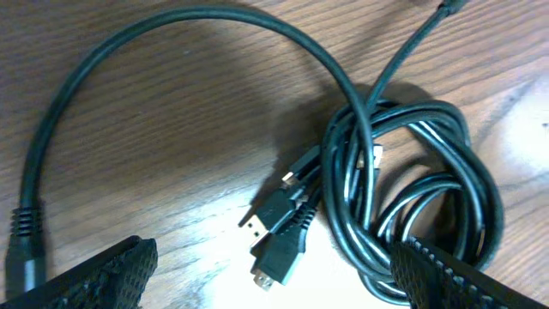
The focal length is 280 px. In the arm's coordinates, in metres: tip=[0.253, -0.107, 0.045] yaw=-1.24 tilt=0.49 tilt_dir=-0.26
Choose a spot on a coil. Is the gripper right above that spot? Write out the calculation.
Coil: pixel (421, 206)
Where the gripper would land: (245, 211)
Offset right in the image ≈ 0.108 m
Offset up in the image ≈ -0.001 m
Image right, in the arm's axes = (cos(yaw), sin(yaw)) = (cos(-1.24), sin(-1.24)) = (0.325, -0.946)
Image up, in the arm's axes = (-sin(yaw), cos(yaw)) = (0.946, 0.325)
Move = offset right × image right + offset up × image up = 0.108 × (0.325, -0.946) + (-0.001) × (0.946, 0.325) = (0.034, -0.102) m
Goal = tip + move = (0.253, -0.107) + (0.034, -0.102) = (0.287, -0.209) m
Distance to move = √(0.034² + (-0.102)²) = 0.108 m
Lined up (within 0.02 m)? 0.108 ≥ 0.02, so no
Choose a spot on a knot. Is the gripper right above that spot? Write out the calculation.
Knot: pixel (364, 129)
Where the gripper would land: (245, 211)
Offset right in the image ≈ 0.049 m
Offset up in the image ≈ 0.044 m
Image right, in the arm's axes = (cos(yaw), sin(yaw)) = (cos(-1.24), sin(-1.24)) = (0.325, -0.946)
Image up, in the arm's axes = (-sin(yaw), cos(yaw)) = (0.946, 0.325)
Move = offset right × image right + offset up × image up = 0.049 × (0.325, -0.946) + 0.044 × (0.946, 0.325) = (0.058, -0.032) m
Goal = tip + move = (0.253, -0.107) + (0.058, -0.032) = (0.311, -0.139) m
Distance to move = √(0.058² + (-0.032)²) = 0.066 m
Lined up (within 0.02 m)? 0.066 ≥ 0.02, so no
